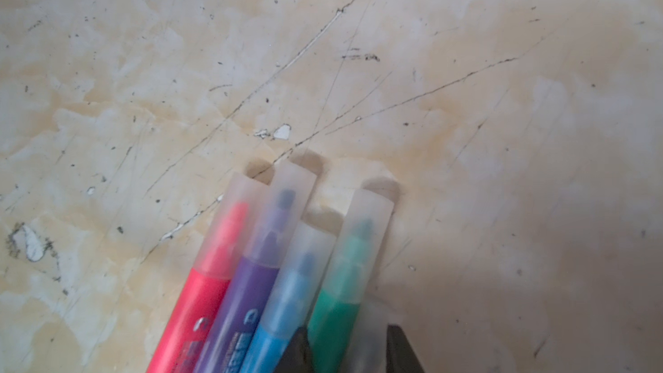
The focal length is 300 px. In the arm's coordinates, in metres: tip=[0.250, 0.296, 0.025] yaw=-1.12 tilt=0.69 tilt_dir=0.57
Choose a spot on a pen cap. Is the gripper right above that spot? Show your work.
Pen cap: pixel (366, 357)
Going straight down, the gripper lands at: (354, 338)
Offset right in the image ≈ 0.004 m
Offset up in the image ≈ -0.005 m
Image right, in the arm's axes = (cos(yaw), sin(yaw)) = (cos(-1.12), sin(-1.12)) = (0.436, -0.900)
Image up, in the arm's axes = (-sin(yaw), cos(yaw)) = (0.900, 0.436)
Move = offset right * image right + offset up * image up = 0.004 * (0.436, -0.900) + (-0.005) * (0.900, 0.436) = (-0.003, -0.006) m
Target = tip + move = (0.250, 0.296) + (-0.003, -0.006) = (0.247, 0.290) m
Length of the move = sqrt((-0.003)^2 + (-0.006)^2) = 0.007 m
Lined up (within 0.02 m)? 0.007 < 0.02, so yes
